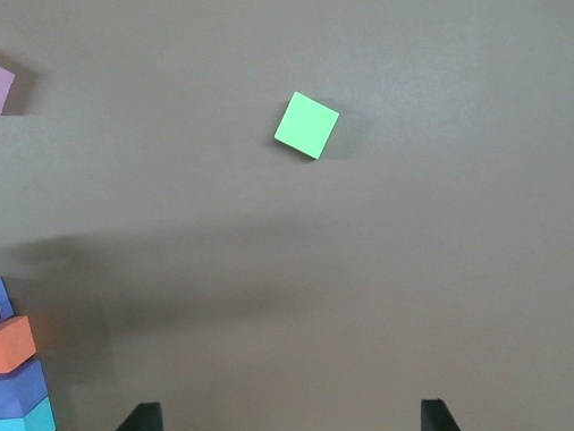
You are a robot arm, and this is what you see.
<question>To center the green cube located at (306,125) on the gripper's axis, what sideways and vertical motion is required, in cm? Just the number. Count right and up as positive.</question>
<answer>[-0.5, 16.4]</answer>
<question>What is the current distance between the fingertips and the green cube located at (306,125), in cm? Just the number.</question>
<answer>42.5</answer>
